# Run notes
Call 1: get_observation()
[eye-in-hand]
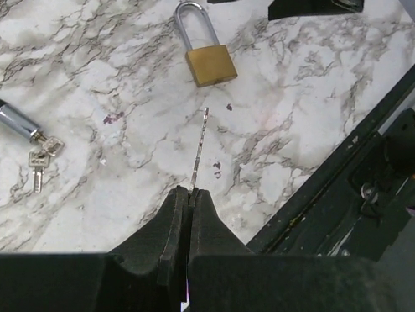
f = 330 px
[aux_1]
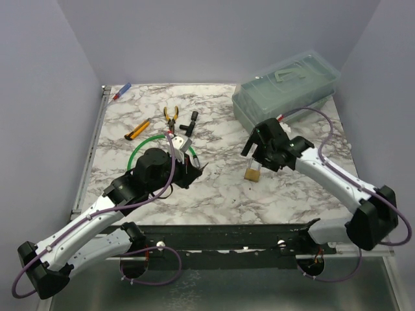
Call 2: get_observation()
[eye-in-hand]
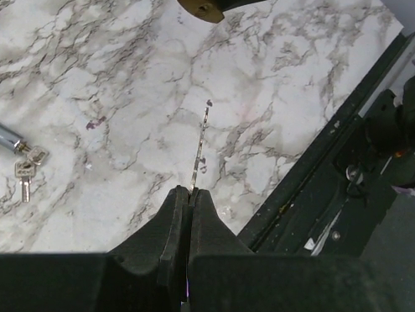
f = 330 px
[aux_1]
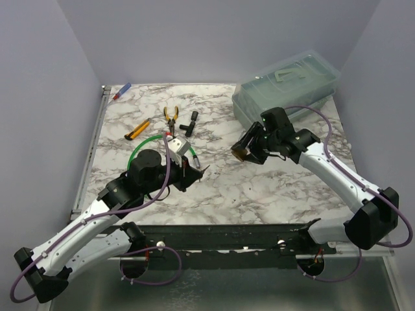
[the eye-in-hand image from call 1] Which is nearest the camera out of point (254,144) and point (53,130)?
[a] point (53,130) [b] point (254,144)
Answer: a
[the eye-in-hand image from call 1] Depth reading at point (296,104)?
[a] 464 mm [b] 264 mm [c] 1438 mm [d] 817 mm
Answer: a
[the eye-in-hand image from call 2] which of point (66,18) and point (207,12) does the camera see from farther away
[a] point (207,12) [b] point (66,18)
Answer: b
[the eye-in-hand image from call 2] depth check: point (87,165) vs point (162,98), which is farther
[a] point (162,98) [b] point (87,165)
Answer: a
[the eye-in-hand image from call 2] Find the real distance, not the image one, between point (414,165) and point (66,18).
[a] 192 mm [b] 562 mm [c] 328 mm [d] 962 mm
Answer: b
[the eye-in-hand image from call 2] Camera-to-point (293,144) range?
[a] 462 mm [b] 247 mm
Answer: a
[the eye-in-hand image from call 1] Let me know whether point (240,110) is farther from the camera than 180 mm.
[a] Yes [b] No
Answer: a
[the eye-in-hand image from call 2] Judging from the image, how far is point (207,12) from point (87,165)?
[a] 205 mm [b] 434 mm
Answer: a
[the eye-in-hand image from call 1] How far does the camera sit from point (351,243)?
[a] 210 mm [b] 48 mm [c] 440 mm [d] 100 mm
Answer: c
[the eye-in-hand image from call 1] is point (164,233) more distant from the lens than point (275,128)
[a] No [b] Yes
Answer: a
